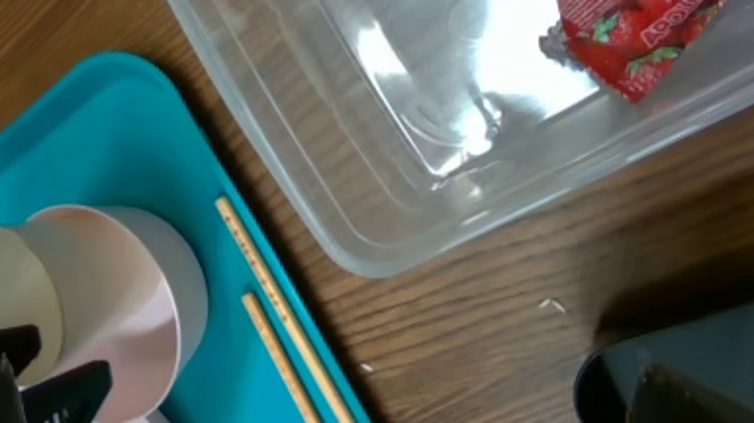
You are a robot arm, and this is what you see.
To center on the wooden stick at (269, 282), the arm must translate left.
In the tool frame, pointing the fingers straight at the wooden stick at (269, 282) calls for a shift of 2.9 centimeters left and 12.4 centimeters down.
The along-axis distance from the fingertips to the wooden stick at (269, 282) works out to 20.4 centimeters.
